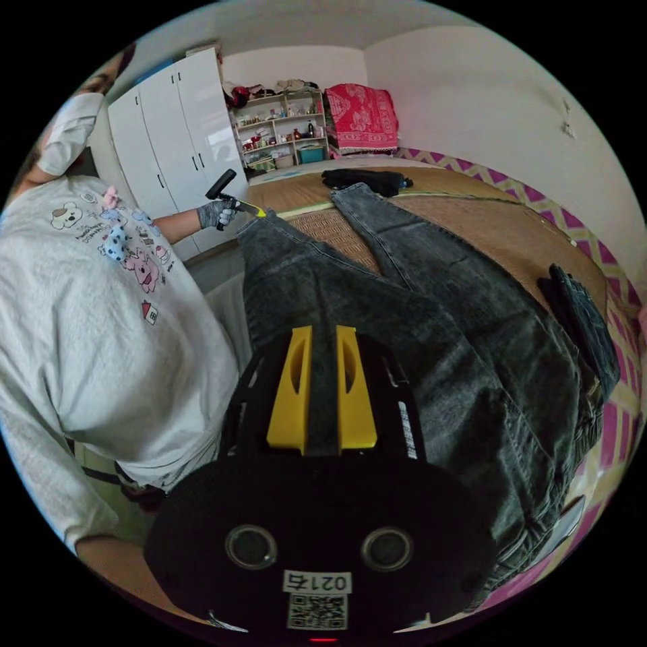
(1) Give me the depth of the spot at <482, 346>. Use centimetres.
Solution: It's 28.0 centimeters away.
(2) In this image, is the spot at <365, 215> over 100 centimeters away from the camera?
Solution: No.
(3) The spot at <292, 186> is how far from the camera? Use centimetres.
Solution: That's 118.0 centimeters.
